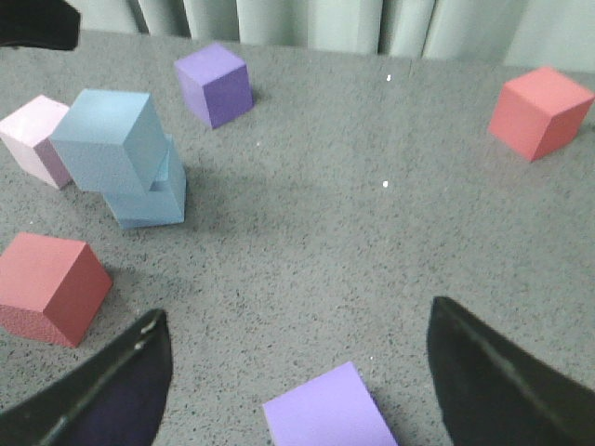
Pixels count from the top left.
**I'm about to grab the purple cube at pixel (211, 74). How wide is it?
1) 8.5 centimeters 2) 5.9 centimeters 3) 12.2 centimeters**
1

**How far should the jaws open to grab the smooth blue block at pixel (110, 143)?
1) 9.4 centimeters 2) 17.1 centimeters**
1

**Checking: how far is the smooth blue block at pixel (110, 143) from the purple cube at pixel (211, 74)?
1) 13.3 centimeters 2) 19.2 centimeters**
2

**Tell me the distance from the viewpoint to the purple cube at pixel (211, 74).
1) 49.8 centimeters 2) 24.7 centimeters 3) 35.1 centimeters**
1

